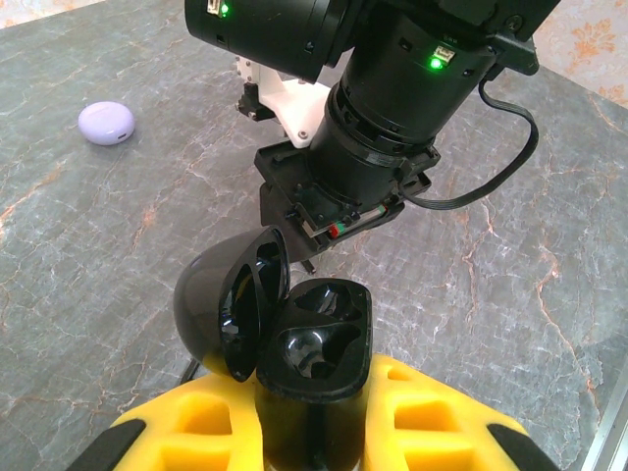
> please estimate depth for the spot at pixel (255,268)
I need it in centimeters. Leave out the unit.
8
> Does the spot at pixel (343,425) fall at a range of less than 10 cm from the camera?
yes
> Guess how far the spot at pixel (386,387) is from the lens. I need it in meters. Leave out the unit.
0.07
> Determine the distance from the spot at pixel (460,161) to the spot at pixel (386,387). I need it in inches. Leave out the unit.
15
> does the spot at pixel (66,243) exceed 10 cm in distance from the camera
yes
